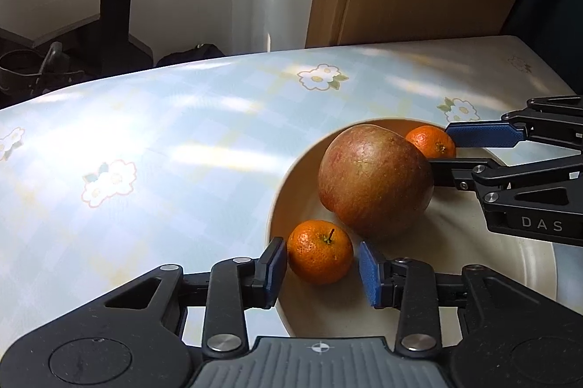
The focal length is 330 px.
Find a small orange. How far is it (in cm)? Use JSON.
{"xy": [320, 251], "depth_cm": 16.0}
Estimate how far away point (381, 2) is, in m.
0.336
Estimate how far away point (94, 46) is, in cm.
49.1
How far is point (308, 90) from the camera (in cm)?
28.0
